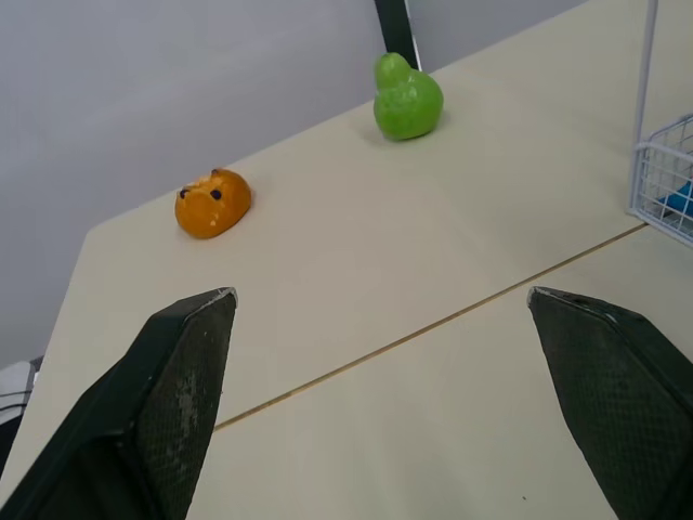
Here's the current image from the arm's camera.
The camera is separated from the point at (601, 287) by 0.255 metres.
From where the picture was taken, the point at (449, 454) is about 0.215 metres away.
The point at (659, 429) appears at a camera distance of 0.061 metres.
From where the picture was taken, the point at (402, 418) is about 0.238 metres away.
The point at (427, 302) has a depth from the camera of 0.292 metres.
Between the point at (267, 217) and the point at (360, 497), the lens is nearest to the point at (360, 497).
